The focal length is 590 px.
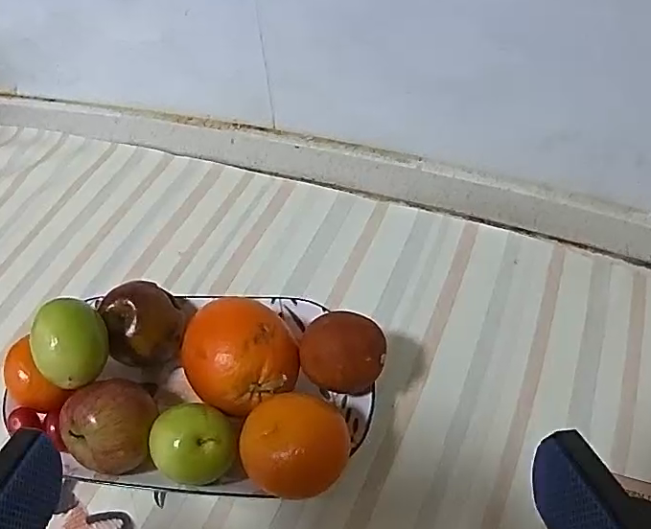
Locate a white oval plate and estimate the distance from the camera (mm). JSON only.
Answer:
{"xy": [364, 418], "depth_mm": 379}

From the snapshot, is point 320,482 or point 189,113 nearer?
point 320,482

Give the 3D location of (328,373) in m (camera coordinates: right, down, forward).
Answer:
(0.002, 0.067, 0.365)

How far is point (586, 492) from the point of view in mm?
92

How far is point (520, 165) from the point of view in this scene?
485mm

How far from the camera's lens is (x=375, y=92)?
0.489 m

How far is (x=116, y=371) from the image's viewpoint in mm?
429

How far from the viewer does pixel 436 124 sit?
0.489 m

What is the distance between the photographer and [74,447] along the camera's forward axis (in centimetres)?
34.7

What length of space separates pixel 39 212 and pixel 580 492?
0.604m

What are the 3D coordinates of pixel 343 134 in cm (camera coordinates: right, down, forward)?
(1.7, -11.8, 53.6)

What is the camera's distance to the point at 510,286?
1.568 ft

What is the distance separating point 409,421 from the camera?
40.5 cm

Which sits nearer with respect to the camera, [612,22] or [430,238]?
[612,22]

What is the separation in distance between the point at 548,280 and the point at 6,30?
64.0 centimetres

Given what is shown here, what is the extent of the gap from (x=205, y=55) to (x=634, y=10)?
37.2 cm

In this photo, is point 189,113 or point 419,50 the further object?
point 189,113

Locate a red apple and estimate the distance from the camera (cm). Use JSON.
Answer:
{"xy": [108, 425], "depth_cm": 33.9}

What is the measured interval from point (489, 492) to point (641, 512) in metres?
0.306
